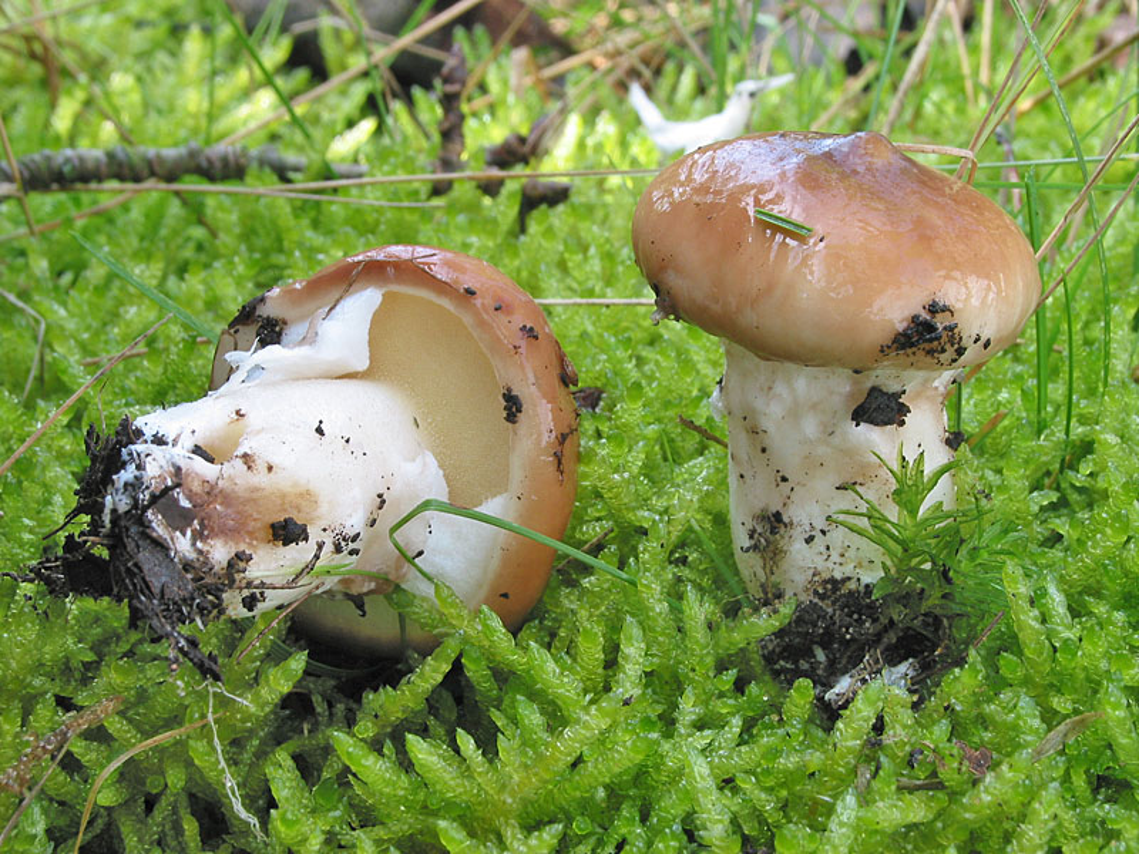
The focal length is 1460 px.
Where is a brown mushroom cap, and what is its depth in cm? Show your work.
Position in the image: (852, 261)
Opposite edges: (635, 218), (1037, 292)
Span in the image = √((1037 − 635)² + (292 − 218)²) = 409 px
True span ≈ 6.1 cm
Depth = focal length × true span / span in the image = 1460 × 6.1 / 409 = 21.8 cm
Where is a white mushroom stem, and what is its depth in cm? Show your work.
Position in the image: (301, 477)
Opposite edges: (124, 451), (500, 505)
Span in the image = √((500 − 124)² + (505 − 451)²) = 380 px
True span ≈ 6.2 cm
Depth = focal length × true span / span in the image = 1460 × 6.2 / 380 = 23.8 cm
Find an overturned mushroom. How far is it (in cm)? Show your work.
Position in the image: (355, 451)
Opposite edges: (111, 550), (568, 366)
Span in the image = √((568 − 111)² + (550 − 366)²) = 493 px
True span ≈ 8.3 cm
Depth = focal length × true span / span in the image = 1460 × 8.3 / 493 = 24.6 cm
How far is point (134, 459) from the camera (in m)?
0.227
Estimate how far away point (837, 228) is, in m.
0.214
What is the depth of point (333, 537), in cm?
23.8
